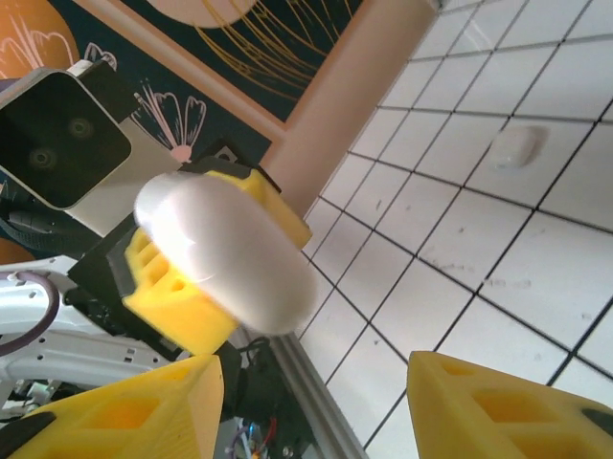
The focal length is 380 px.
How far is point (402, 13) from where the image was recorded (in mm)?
759

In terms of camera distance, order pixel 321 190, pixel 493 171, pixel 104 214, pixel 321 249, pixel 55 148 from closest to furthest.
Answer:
pixel 55 148 → pixel 104 214 → pixel 493 171 → pixel 321 249 → pixel 321 190

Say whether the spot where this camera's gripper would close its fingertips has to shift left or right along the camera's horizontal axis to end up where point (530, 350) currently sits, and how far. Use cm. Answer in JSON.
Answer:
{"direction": "right", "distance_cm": 18.4}

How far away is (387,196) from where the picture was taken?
0.560 m

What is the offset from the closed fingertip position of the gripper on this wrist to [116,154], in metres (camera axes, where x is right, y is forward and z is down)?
(-0.081, 0.064, -0.067)

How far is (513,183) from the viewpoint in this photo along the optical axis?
0.398 meters

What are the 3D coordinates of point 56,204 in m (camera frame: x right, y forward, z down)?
(-0.099, 0.148, -0.012)

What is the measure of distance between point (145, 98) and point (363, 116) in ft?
1.337

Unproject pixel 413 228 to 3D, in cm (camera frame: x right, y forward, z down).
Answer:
(13.8, 48.7, -0.7)

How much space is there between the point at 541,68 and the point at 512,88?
3.5 centimetres

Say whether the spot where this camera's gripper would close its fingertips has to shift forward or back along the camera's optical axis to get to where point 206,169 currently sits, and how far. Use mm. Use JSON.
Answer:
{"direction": "forward", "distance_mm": 59}

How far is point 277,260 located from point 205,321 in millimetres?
38

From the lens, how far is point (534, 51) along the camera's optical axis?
46.2cm

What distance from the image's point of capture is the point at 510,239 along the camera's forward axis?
14.64 inches

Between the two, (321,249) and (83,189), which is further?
(321,249)

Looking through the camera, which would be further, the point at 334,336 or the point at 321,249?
the point at 321,249

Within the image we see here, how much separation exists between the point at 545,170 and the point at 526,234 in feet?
0.237

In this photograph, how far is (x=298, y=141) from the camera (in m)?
0.758

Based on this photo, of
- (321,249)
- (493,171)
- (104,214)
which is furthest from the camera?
(321,249)

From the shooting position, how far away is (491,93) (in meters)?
0.488

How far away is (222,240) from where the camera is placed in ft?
0.278

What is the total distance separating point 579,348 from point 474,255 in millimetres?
132

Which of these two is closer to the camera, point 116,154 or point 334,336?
point 116,154

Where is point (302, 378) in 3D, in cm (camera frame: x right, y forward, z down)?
(-0.5, 51.4, 19.7)

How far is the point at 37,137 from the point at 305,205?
63.9 centimetres

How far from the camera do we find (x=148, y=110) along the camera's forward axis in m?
0.650

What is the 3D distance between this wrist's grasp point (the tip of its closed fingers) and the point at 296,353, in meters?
0.477
